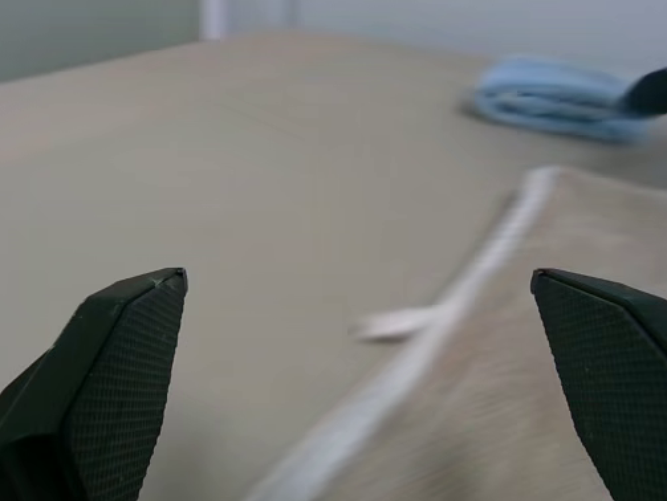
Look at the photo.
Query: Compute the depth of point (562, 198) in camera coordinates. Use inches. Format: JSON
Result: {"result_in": 13.6}
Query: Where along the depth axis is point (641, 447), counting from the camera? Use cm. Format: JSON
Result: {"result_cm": 7.3}
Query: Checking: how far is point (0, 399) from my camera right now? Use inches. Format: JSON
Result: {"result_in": 2.4}
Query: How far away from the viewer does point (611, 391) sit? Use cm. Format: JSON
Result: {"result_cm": 8.0}
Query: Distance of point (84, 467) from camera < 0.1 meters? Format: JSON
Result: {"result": true}
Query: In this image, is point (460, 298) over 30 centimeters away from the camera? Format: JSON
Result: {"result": false}
